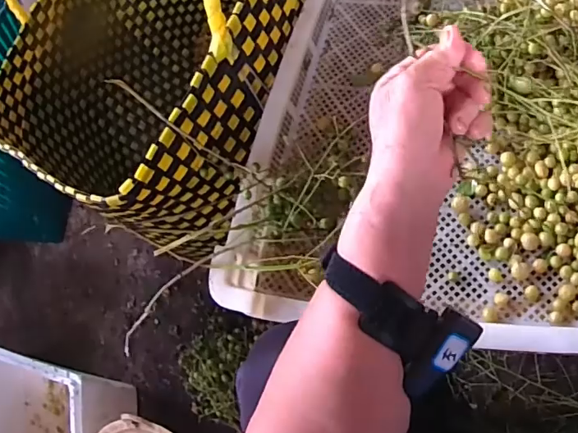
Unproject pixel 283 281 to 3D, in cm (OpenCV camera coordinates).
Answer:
(-0.9, 7.1, 57.0)

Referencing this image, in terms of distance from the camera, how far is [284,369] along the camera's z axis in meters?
0.321

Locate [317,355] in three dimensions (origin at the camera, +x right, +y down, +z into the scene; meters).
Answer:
(0.013, 0.084, 0.306)

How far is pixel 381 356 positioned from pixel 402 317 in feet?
0.094

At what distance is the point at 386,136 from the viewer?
1.036ft

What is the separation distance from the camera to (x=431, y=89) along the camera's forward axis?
1.009 feet

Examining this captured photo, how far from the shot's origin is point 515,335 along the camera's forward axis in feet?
1.391

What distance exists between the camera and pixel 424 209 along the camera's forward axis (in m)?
0.315

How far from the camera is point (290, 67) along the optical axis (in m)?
0.622

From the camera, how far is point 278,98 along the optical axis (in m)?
0.604

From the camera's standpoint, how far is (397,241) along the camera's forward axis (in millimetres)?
309

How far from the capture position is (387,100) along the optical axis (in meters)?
0.320

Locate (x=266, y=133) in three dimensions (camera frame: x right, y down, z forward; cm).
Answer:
(-2.9, -9.2, 58.7)
